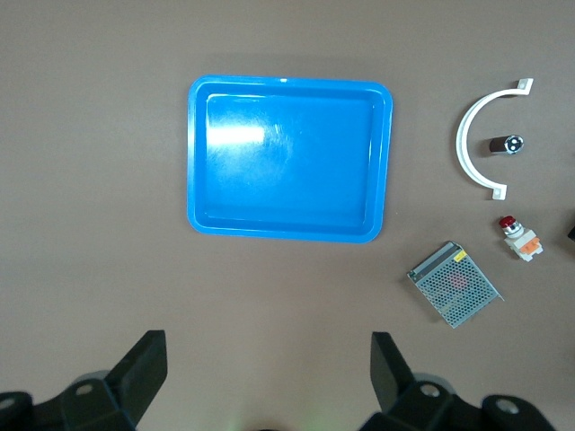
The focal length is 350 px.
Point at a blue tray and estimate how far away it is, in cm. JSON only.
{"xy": [288, 152], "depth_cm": 60.7}
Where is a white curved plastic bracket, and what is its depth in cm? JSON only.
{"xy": [524, 87], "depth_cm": 55.4}
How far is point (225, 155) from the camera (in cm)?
61.1
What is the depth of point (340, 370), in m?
0.675
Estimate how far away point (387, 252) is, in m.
0.632
